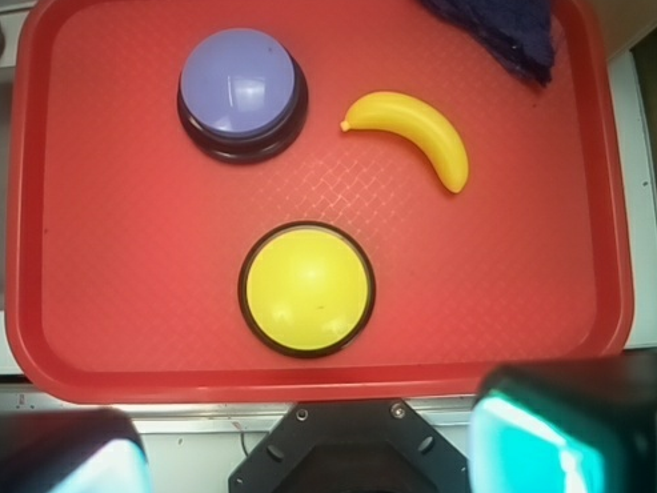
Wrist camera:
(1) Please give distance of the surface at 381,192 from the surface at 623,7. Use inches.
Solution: 8.6 inches.
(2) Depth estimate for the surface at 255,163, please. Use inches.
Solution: 11.9 inches.
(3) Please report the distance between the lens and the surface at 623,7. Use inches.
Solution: 11.9 inches.
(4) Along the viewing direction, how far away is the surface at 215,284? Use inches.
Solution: 11.4 inches.
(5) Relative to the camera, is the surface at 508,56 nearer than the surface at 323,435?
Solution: No.
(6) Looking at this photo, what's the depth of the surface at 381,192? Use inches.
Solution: 11.9 inches.
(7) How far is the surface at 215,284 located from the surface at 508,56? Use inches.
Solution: 10.2 inches.
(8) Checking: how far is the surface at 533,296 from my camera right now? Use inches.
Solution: 11.6 inches.
